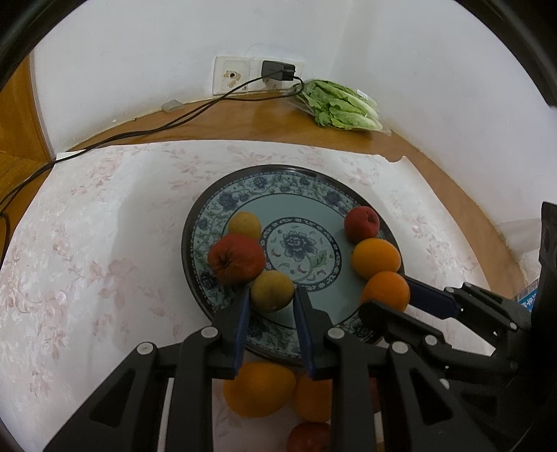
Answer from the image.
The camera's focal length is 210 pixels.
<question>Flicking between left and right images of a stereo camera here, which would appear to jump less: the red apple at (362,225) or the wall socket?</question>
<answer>The wall socket</answer>
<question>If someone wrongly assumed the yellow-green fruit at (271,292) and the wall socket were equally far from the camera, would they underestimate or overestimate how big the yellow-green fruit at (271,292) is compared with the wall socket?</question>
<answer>Overestimate</answer>
